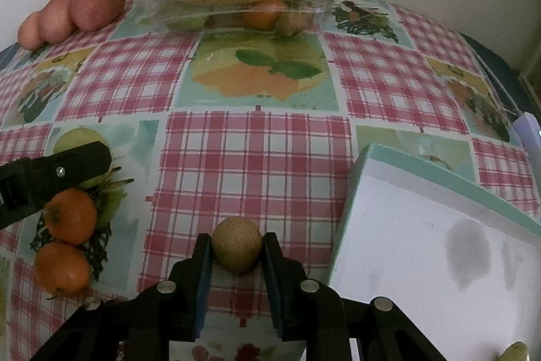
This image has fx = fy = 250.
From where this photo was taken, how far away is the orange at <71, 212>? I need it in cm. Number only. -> 11.6
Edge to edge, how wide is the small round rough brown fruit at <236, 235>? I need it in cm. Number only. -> 2.3
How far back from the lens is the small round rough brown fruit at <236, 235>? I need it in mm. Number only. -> 107
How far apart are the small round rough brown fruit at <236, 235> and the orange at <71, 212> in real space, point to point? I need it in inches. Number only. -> 3.7
